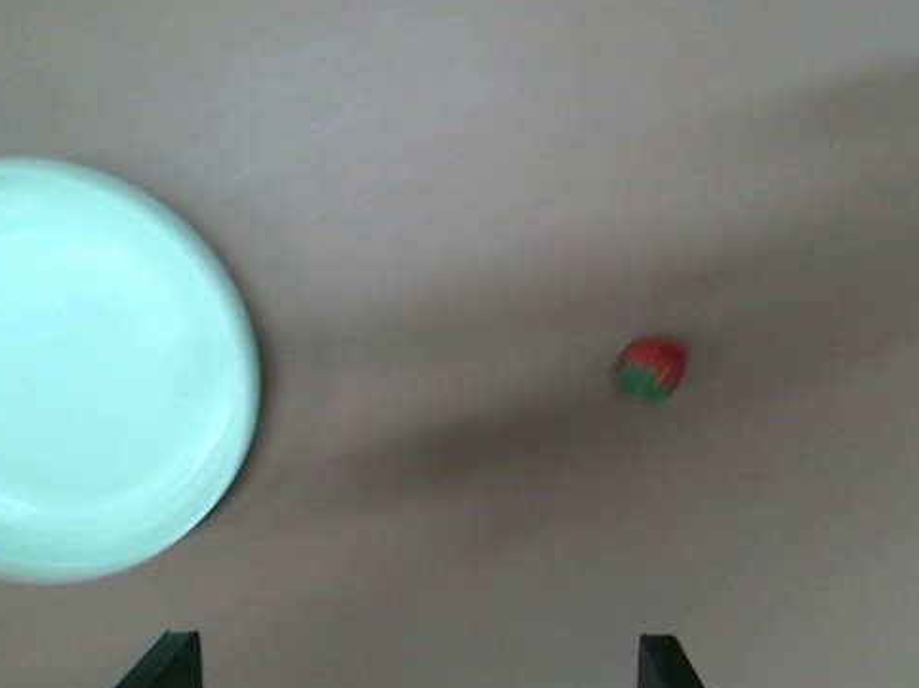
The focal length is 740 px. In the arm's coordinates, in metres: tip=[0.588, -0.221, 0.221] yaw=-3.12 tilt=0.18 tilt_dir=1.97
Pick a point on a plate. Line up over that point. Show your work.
Plate: pixel (44, 372)
Where the gripper would land: (419, 383)
Offset right in the image ~ -0.184 m
Offset up in the image ~ 0.015 m
Image right, in the arm's axes = (cos(yaw), sin(yaw)) = (cos(-3.12), sin(-3.12)) = (-1.000, -0.022)
Image up, in the arm's axes = (-sin(yaw), cos(yaw)) = (0.022, -1.000)
Move = offset right * image right + offset up * image up = -0.184 * (-1.000, -0.022) + 0.015 * (0.022, -1.000) = (0.184, -0.011) m
Target = tip + move = (0.588, -0.221) + (0.184, -0.011) = (0.772, -0.232) m
Distance to move = sqrt(0.184**2 + (-0.011)**2) = 0.184 m
Lined up to begin with (within 0.02 m)? 0.184 >= 0.02, so no
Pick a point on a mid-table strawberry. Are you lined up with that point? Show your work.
Mid-table strawberry: pixel (649, 368)
Where the gripper would land: (419, 383)
Offset right in the image ~ 0.115 m
Offset up in the image ~ 0.008 m
Image right, in the arm's axes = (cos(yaw), sin(yaw)) = (cos(-3.12), sin(-3.12)) = (-1.000, -0.022)
Image up, in the arm's axes = (-sin(yaw), cos(yaw)) = (0.022, -1.000)
Move = offset right * image right + offset up * image up = 0.115 * (-1.000, -0.022) + 0.008 * (0.022, -1.000) = (-0.115, -0.011) m
Target = tip + move = (0.588, -0.221) + (-0.115, -0.011) = (0.473, -0.232) m
Distance to move = sqrt((-0.115)**2 + (-0.011)**2) = 0.116 m
Lined up (within 0.02 m)? 0.116 >= 0.02, so no
